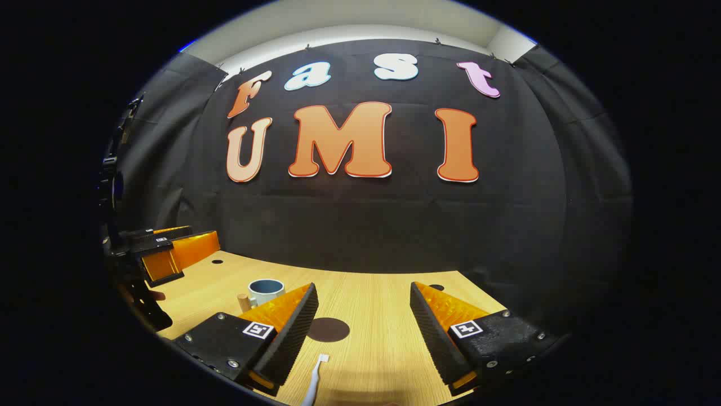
[request] Find the depth of the surface at column 245, row 175. Answer in inches. Roughly is fine.
[reply] 27 inches.
[request] What's the distance from my viewpoint to the surface at column 512, row 178 in inches? Roughly is fine.
[reply] 20 inches.
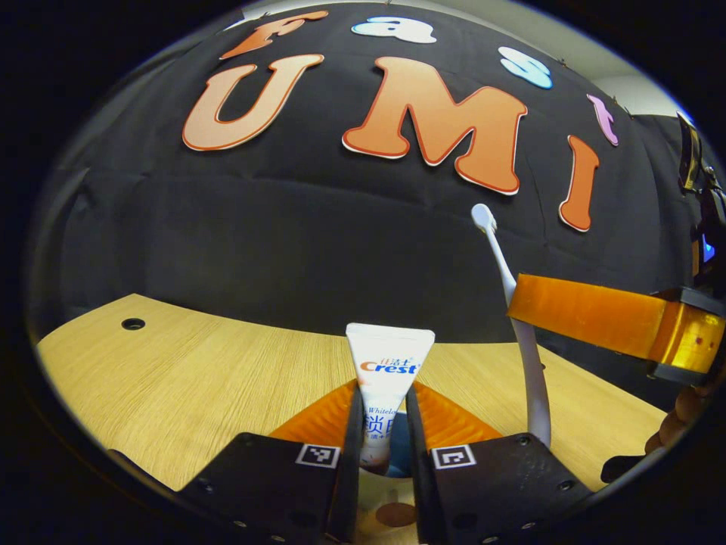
[request] Find the depth of the surface at column 454, row 192. Answer in inches. Roughly is fine.
[reply] 18 inches.
[request] What's the distance from my viewpoint to the surface at column 229, row 310 in inches? Roughly is fine.
[reply] 20 inches.
